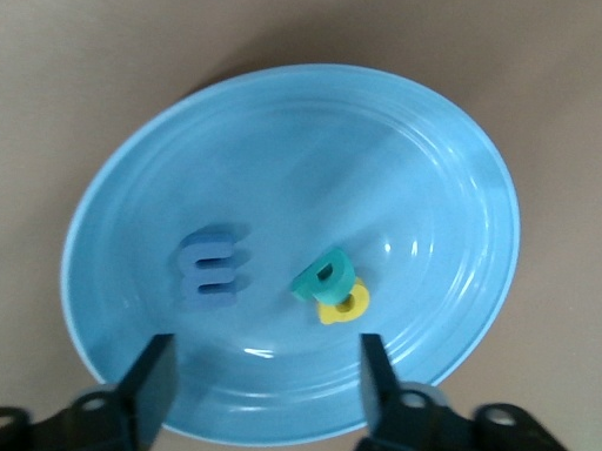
> How far does the blue plate seen at column 299, row 160 sit to either side of the jaws?
It comes to 0.5 in right.
> how far is the blue plate seen at column 299, row 160 in front of gripper along the direction its pointing
About 1.4 in.
